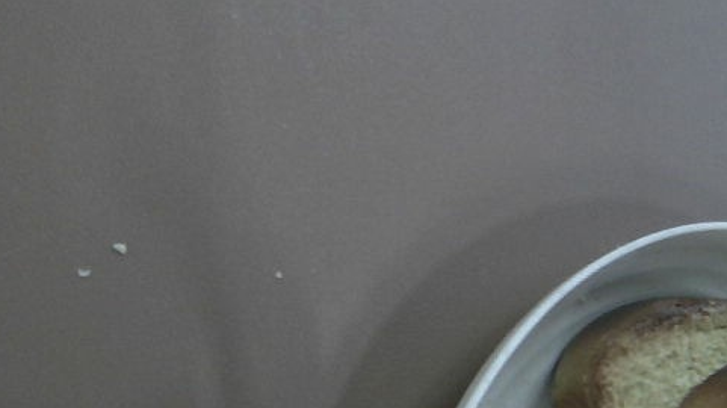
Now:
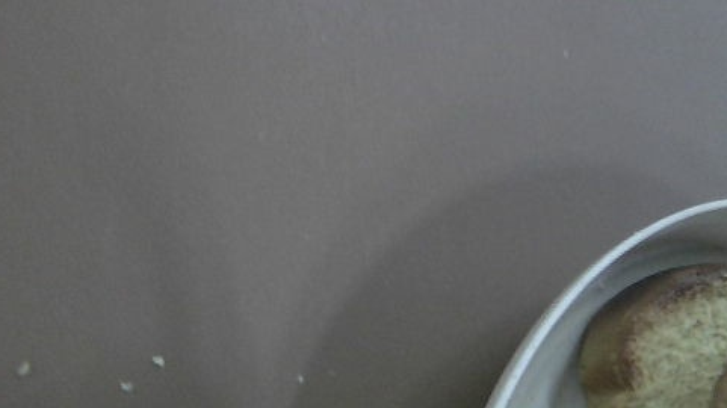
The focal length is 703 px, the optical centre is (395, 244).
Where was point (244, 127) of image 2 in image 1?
[224, 36]
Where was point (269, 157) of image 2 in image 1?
[251, 69]
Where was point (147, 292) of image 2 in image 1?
[120, 206]
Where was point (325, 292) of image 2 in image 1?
[312, 213]
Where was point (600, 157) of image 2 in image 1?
[603, 85]
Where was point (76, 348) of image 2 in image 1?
[43, 262]
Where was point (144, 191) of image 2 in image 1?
[116, 98]
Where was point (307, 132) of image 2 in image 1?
[292, 44]
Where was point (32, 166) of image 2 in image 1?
out of view
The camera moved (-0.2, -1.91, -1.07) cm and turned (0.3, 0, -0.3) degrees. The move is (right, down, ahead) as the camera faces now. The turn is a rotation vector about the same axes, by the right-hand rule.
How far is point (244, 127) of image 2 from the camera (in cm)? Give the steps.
In image 1: (224, 36)
Lens distortion: small
With the camera's turn undone = (224, 36) rotated by (-0.3, 0, 0.3) degrees = (225, 39)
Parallax in y = 39 - 127 = -88 px
Pixels from centre = 39 - 244 = -205 px
Depth = (focal length · move down - pixels from centre · move ahead) / parallax = (703 · (-1.91) - (-205) · (-1.07)) / (-88) = (-1342.73 - 219.35) / (-88) = -1562.08 / (-88) = 17.8 cm
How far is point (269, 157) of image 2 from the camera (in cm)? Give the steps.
In image 1: (251, 69)
Lens distortion: small
With the camera's turn undone = (251, 69) rotated by (-0.3, 0, 0.3) degrees = (252, 72)
Parallax in y = 72 - 157 = -85 px
Pixels from centre = 72 - 244 = -172 px
Depth = (focal length · move down - pixels from centre · move ahead) / parallax = (703 · (-1.91) - (-172) · (-1.07)) / (-85) = (-1342.73 - 184.04) / (-85) = -1526.77 / (-85) = 18.0 cm
